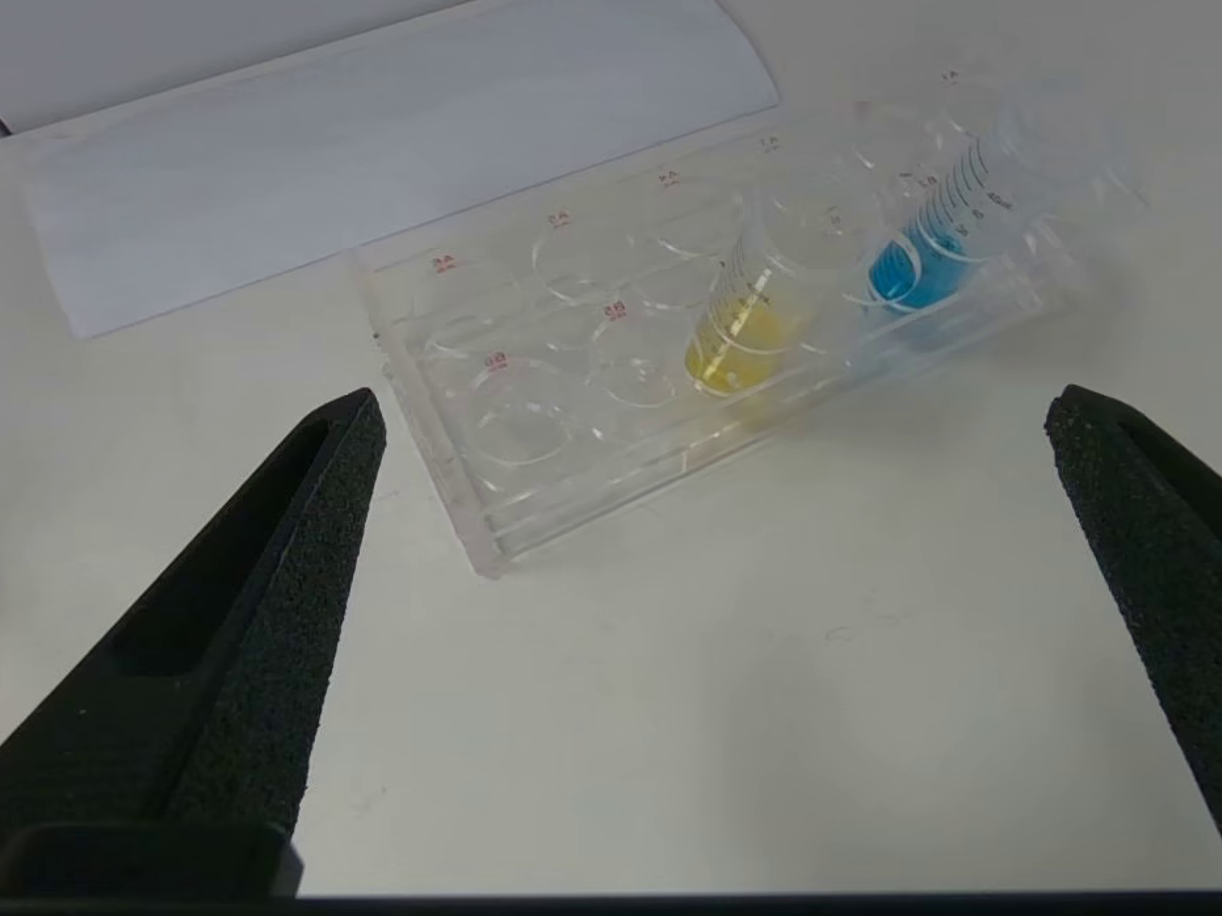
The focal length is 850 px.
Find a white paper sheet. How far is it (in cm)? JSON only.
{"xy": [322, 154], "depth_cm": 34.6}
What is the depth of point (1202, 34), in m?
0.42
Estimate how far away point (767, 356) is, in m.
0.25
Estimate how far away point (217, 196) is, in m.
0.33
